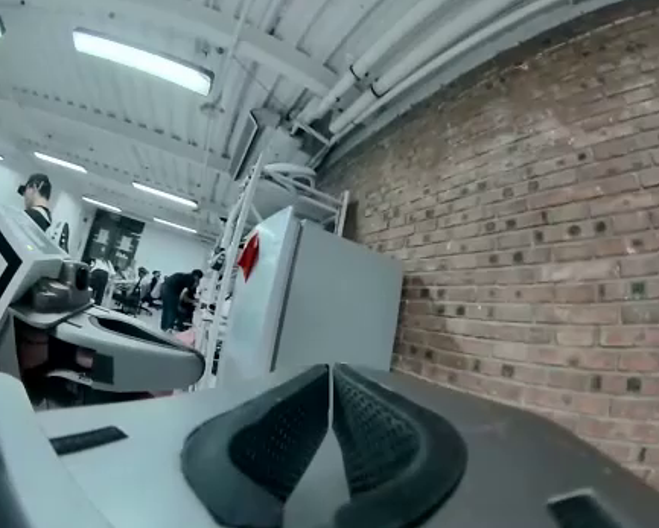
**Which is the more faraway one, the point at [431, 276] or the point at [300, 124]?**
the point at [300, 124]

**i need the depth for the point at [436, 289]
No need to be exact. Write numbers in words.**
eight hundred sixty-four millimetres

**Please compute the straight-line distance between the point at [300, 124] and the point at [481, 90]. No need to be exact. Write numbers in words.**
one thousand two hundred sixty-eight millimetres

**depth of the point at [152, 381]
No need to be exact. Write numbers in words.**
one hundred seventeen millimetres

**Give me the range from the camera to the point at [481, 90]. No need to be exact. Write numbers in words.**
eight hundred eleven millimetres

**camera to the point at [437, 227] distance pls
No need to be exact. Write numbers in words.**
nine hundred twenty-four millimetres

